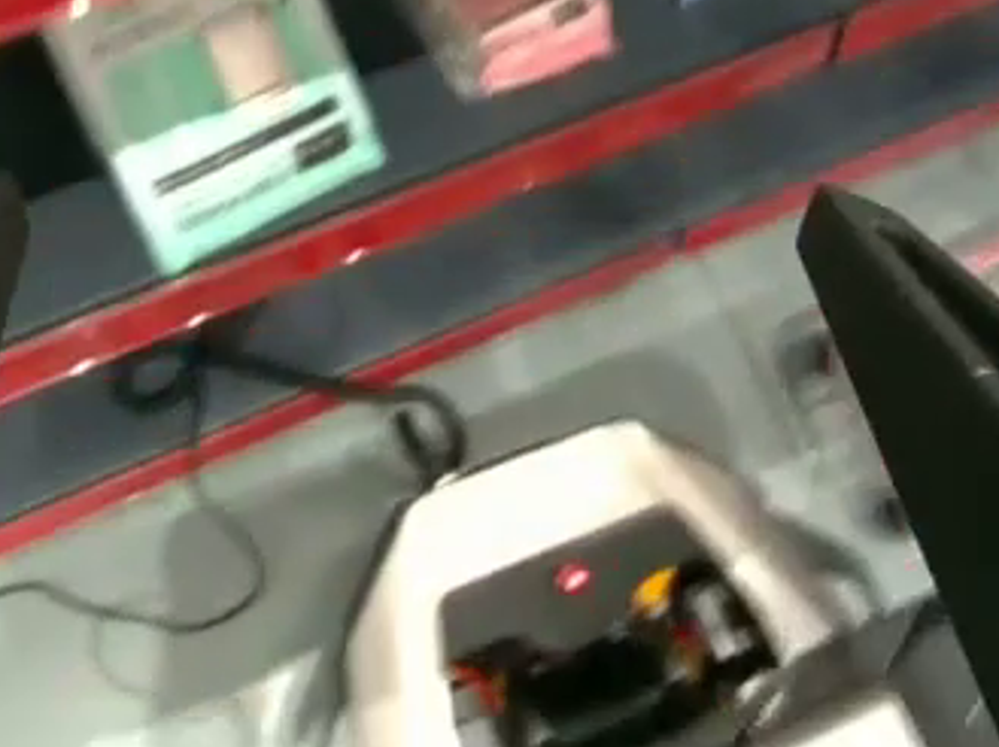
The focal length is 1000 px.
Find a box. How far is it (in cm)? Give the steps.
Location: (201, 62)
Edge pixels: (103, 153), (334, 38)
Apparent size = √((334 − 103)² + (153 − 38)²) = 258 px
Real size ≈ 17.1 cm
Distance from the camera = focal length × real size ÷ apparent size = 1000 × 17.1 ÷ 258 = 66.3 cm
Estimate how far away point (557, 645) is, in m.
0.923
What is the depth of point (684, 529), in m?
0.952
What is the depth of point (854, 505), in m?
1.222
